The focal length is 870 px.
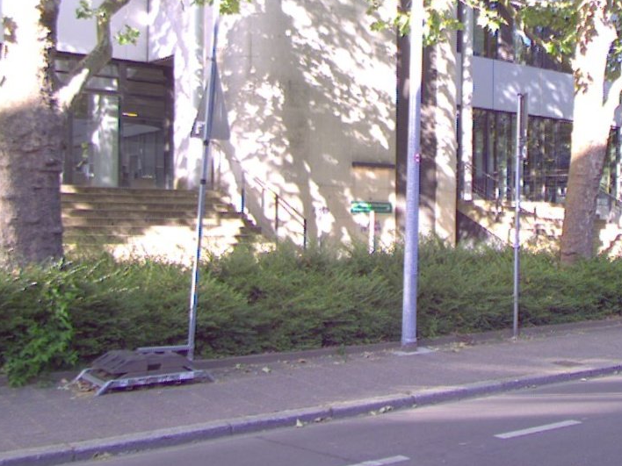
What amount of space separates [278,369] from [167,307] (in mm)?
1303

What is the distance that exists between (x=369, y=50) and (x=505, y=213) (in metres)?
5.81

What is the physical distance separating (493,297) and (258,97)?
8948 millimetres

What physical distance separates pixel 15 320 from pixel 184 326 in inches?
66.2

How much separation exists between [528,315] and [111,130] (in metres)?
14.2

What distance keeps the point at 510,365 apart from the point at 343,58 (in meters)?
11.9

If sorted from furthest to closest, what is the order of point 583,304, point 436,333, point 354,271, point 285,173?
point 285,173, point 583,304, point 354,271, point 436,333

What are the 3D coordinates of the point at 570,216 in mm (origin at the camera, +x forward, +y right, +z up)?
(13734, 4194, 265)

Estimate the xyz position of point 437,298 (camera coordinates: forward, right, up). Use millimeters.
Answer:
(11633, 1723, -849)

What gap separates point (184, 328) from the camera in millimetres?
9094

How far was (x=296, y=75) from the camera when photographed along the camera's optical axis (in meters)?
19.4

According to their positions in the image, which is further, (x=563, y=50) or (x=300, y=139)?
(x=300, y=139)

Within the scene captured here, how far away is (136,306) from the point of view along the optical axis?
28.8 feet

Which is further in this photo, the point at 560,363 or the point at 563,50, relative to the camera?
the point at 563,50

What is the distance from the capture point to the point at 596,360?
9.98 meters

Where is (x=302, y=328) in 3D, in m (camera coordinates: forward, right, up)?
(9.93, -0.07, -1.04)

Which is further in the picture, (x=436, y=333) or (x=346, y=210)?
(x=346, y=210)

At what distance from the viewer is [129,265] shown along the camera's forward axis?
33.6 ft

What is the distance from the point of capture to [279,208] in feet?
63.2

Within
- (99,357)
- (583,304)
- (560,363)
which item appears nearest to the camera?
(99,357)

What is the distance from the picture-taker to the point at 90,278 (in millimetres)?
8663

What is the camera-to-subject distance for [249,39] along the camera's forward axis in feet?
63.2

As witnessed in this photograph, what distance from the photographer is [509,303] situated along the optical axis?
1189 centimetres
